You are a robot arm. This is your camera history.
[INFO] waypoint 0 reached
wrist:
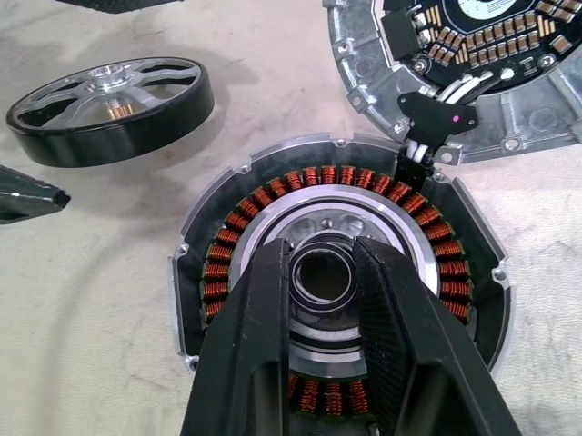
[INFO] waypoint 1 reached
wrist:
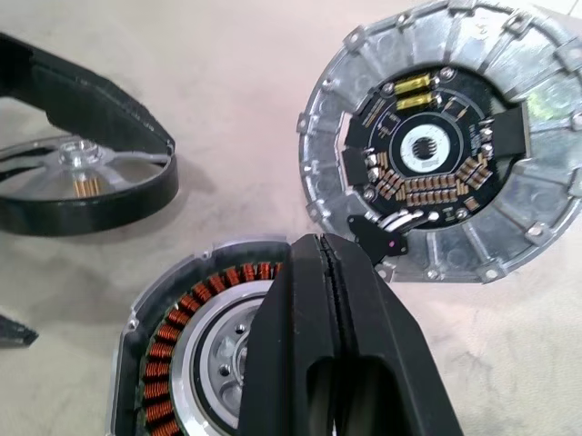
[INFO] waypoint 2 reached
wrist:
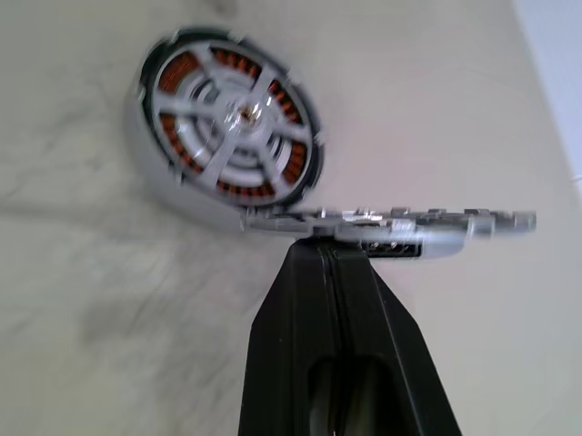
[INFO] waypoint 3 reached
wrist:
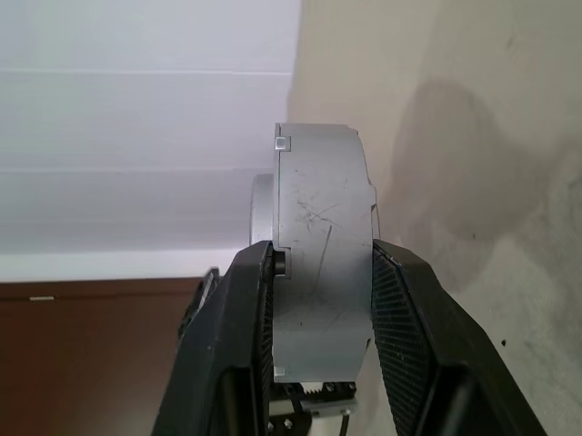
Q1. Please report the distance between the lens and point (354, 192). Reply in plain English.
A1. The range from the camera to point (354, 192) is 9.7 cm.

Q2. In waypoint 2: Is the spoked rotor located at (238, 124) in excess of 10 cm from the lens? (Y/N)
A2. Y

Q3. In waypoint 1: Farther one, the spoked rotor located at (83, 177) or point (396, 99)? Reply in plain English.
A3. Of the spoked rotor located at (83, 177) and point (396, 99), the more distant from the viewpoint is the spoked rotor located at (83, 177).

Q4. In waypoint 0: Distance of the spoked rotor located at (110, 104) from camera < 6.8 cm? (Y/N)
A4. N

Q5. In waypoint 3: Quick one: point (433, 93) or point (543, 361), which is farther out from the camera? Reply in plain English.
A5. As for point (543, 361) and point (433, 93), the farther away is point (433, 93).

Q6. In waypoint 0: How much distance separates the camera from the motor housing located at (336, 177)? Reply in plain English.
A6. From the lens, the motor housing located at (336, 177) is about 12.6 cm away.

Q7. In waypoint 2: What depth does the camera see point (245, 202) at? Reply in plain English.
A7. The camera is separated from point (245, 202) by 15.8 cm.

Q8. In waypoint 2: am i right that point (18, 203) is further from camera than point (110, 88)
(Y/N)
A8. N

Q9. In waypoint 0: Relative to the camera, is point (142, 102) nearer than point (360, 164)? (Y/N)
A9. N

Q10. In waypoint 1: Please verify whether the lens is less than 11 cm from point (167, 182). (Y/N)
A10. N

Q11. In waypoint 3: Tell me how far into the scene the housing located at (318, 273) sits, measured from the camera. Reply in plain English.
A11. Seen from the camera, the housing located at (318, 273) lies at a depth of 9.0 cm.

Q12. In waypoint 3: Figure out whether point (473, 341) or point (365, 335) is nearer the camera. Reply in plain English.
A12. Between point (473, 341) and point (365, 335), the nearer to the camera turns out to be point (473, 341).

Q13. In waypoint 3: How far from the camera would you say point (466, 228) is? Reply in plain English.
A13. Point (466, 228) is at a depth of 15.2 cm.

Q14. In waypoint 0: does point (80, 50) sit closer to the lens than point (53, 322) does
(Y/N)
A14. N

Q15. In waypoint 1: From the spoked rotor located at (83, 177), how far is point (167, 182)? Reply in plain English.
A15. The distance from the spoked rotor located at (83, 177) to point (167, 182) is 3.4 cm.

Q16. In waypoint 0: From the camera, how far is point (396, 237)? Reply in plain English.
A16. The range from the camera to point (396, 237) is 10.9 cm.

